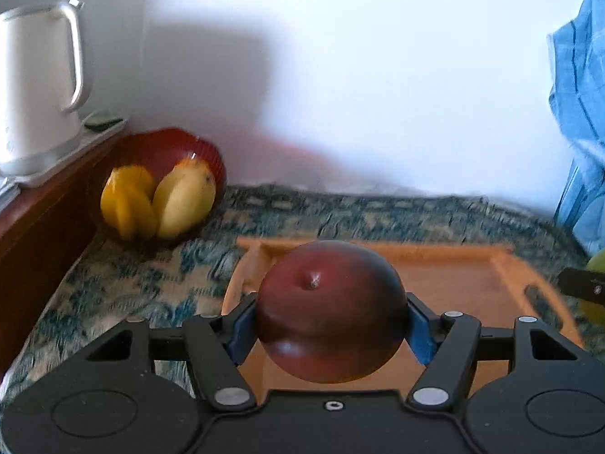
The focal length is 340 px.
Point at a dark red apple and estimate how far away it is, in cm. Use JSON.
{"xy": [331, 303], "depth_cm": 11.4}
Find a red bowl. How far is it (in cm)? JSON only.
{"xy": [159, 150], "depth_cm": 48.9}
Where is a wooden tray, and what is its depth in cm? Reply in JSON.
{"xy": [482, 281], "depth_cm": 40.2}
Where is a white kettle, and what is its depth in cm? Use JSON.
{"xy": [51, 123], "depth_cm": 35.0}
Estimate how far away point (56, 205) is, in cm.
35.9
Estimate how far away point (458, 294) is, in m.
0.377
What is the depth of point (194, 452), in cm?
4.3
